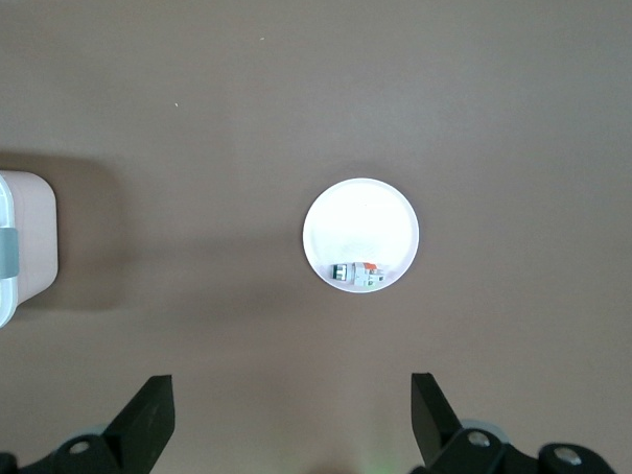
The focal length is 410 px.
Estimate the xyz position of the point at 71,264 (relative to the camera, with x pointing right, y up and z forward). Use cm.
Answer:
(-40.8, -4.6, 67.2)

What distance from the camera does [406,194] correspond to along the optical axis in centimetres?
65.1

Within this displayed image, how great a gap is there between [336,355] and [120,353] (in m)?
0.372

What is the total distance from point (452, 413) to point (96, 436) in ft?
0.324

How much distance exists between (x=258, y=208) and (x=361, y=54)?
0.288 meters

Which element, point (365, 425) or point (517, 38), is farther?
point (365, 425)

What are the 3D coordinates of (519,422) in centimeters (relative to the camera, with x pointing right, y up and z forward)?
(36.2, -33.0, 71.2)

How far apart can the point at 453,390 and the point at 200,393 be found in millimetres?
443

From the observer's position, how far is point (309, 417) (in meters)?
0.712

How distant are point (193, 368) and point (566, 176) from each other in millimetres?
698

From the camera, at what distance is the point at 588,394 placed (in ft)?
2.307

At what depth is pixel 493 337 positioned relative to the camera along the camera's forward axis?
0.687 metres

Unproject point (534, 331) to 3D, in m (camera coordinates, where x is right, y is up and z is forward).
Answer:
(0.374, -0.162, 0.685)

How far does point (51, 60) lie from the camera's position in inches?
24.44

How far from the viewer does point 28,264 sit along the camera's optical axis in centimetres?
57.2

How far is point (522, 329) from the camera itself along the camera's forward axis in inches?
26.96

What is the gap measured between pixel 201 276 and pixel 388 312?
1.045ft

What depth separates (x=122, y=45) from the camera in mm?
617

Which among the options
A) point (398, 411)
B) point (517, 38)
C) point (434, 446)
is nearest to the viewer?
point (434, 446)

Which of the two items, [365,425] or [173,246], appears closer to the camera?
[173,246]

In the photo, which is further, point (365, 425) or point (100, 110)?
point (365, 425)

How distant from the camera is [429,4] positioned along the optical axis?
60.4 cm

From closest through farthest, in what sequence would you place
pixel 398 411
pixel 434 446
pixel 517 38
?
pixel 434 446
pixel 517 38
pixel 398 411
